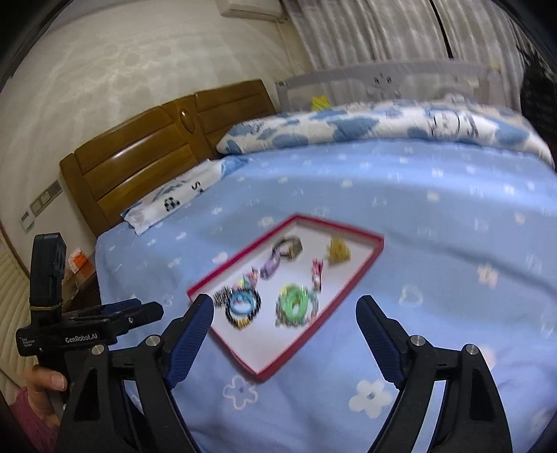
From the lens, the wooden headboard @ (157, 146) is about 1.071m away.
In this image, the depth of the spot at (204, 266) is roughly 0.444m.
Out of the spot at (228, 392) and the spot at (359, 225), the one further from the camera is the spot at (359, 225).
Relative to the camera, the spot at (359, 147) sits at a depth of 0.823m.
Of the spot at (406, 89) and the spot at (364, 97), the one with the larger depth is the spot at (364, 97).
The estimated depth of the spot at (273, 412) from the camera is 0.174m.
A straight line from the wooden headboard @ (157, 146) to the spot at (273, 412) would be 1.399m long.
